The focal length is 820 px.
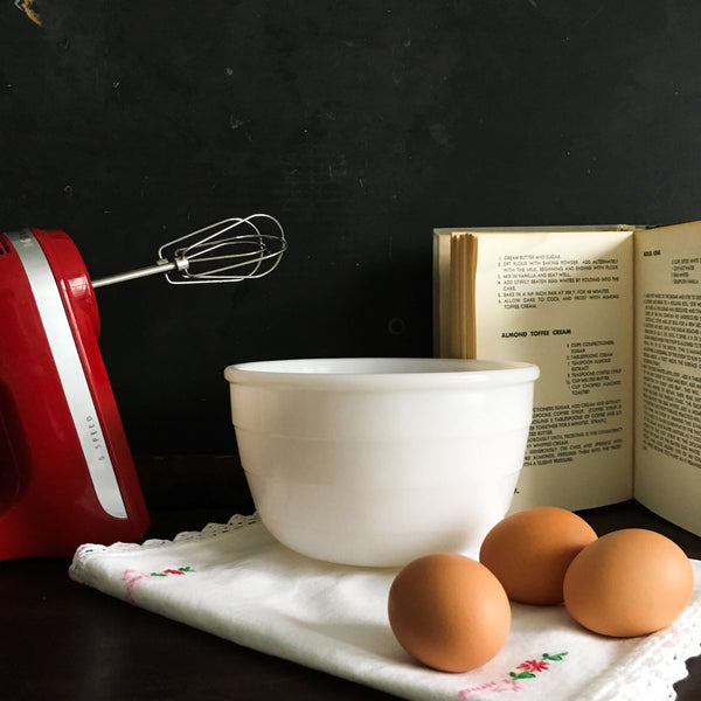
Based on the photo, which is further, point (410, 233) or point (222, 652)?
point (410, 233)

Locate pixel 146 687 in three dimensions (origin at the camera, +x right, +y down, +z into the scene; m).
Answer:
(-0.12, 0.19, 0.47)

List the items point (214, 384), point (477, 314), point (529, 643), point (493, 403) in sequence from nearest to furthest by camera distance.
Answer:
1. point (529, 643)
2. point (493, 403)
3. point (477, 314)
4. point (214, 384)

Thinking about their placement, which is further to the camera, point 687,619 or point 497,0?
point 497,0

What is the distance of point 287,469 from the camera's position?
2.01 ft

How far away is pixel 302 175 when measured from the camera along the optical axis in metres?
0.88

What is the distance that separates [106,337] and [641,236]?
56 cm

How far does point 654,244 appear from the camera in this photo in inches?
29.9

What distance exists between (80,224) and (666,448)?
0.63m

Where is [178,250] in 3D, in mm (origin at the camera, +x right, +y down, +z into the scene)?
(-174, -101, 827)

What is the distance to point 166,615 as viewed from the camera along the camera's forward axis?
57 centimetres

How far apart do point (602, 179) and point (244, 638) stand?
0.62 metres

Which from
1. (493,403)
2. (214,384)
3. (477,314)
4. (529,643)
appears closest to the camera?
(529,643)

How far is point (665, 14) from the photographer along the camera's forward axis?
88 centimetres

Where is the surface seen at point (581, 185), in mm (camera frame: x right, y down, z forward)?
(250, -179, 887)

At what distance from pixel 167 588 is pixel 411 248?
0.46 meters

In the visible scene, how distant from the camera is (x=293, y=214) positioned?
0.88 meters

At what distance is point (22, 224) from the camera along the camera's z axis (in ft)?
2.85

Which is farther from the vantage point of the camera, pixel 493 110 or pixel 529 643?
pixel 493 110

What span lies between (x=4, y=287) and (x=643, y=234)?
576mm

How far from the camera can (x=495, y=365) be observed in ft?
2.29

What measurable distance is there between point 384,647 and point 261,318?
462mm

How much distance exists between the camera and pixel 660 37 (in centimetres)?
88
